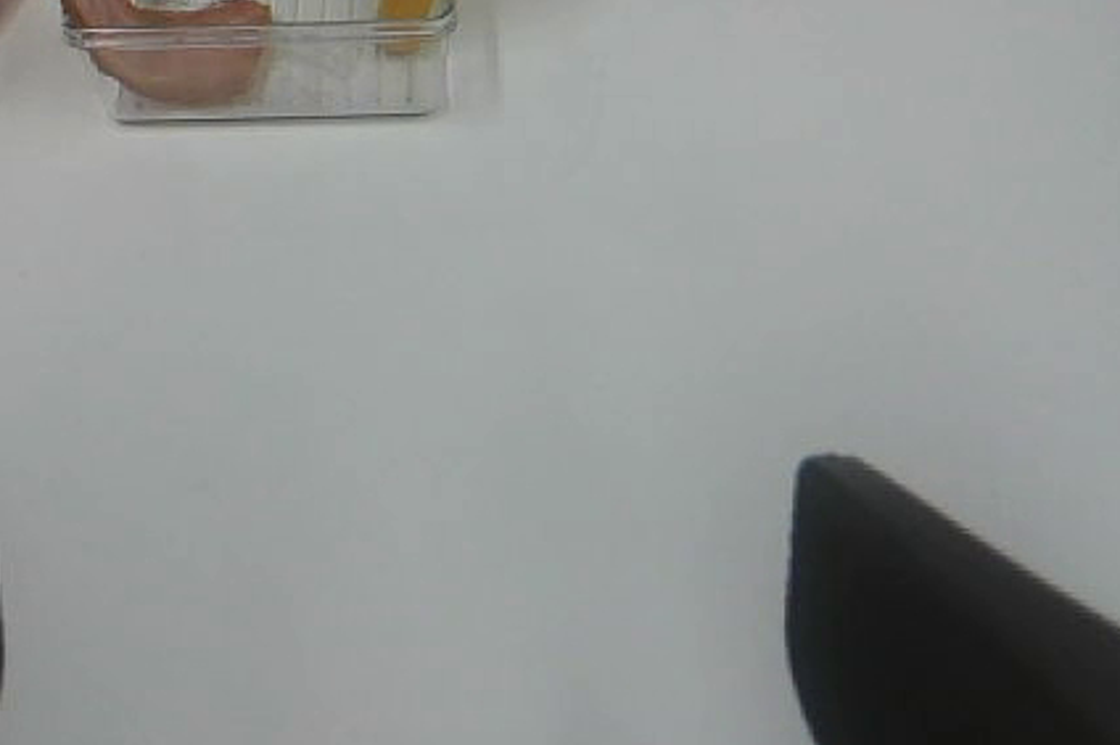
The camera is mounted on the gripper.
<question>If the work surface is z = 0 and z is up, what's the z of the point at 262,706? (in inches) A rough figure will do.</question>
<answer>approximately 0 inches</answer>
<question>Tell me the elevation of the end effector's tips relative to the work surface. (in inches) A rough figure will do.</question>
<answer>approximately 9 inches</answer>
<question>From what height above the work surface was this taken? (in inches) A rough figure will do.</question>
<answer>approximately 14 inches</answer>
